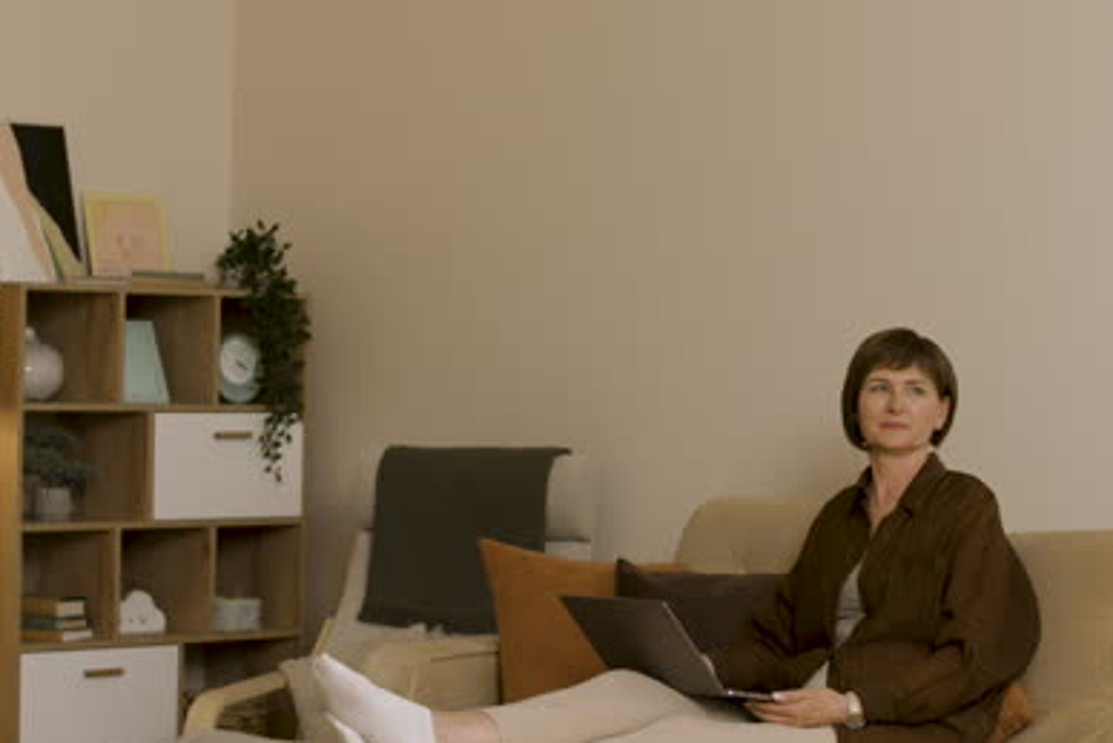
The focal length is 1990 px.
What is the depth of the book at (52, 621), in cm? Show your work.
Edges: (22, 622), (89, 623)
True span: about 18.0 cm
Apparent span = sqrt((89 - 22)^2 + (623 - 622)^2) = 67 px
Distance = focal length * true span / apparent span = 1990 * 18.0 / 67 = 534.6 cm
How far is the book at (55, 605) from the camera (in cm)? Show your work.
Edges: (22, 606), (87, 607)
True span: about 17.4 cm
Apparent span = sqrt((87 - 22)^2 + (607 - 606)^2) = 65 px
Distance = focal length * true span / apparent span = 1990 * 17.4 / 65 = 532.7 cm
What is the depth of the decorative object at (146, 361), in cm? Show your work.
Edges: (146, 319), (146, 403)
True span: about 23.6 cm
Apparent span = 403 - 319 = 84 px
Distance = focal length * true span / apparent span = 1990 * 23.6 / 84 = 559.1 cm
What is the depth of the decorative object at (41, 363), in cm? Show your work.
Edges: (33, 327), (32, 401)
True span: about 19.9 cm
Apparent span = sqrt((33 - 32)^2 + (401 - 327)^2) = 74 px
Distance = focal length * true span / apparent span = 1990 * 19.9 / 74 = 535.1 cm
